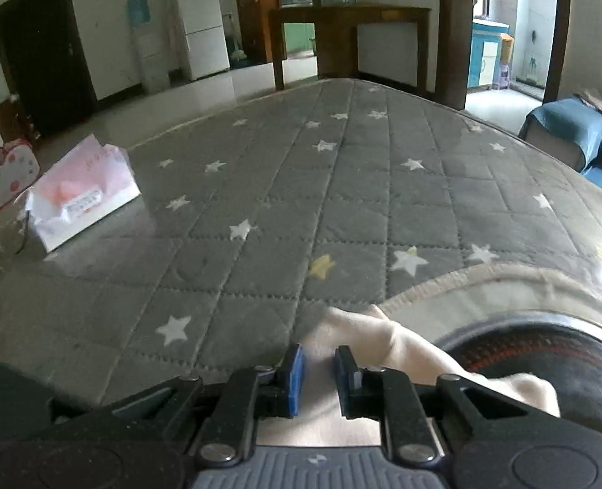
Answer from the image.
the cream cloth seen at x=363, y=334 distance to camera = 16 centimeters
the point at x=510, y=195 camera distance = 28 centimeters
closest to lens, the point at x=210, y=317 or the point at x=455, y=214 = the point at x=210, y=317
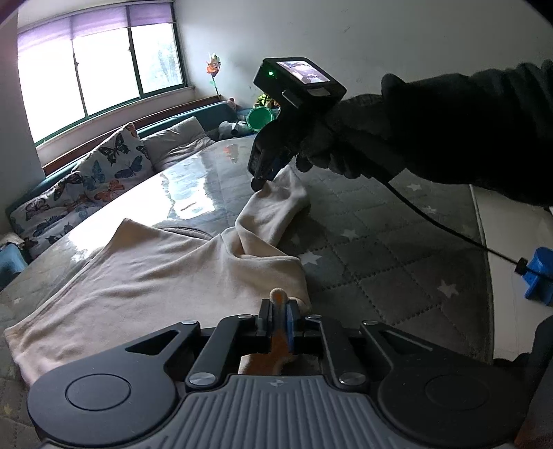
the cream long-sleeved garment seen at x=155, y=272 distance to camera = 28 centimeters
the grey quilted table cover seen at x=380, y=241 camera distance = 27 centimeters
closest to lens, the point at x=246, y=153 or the point at x=79, y=166 = the point at x=246, y=153
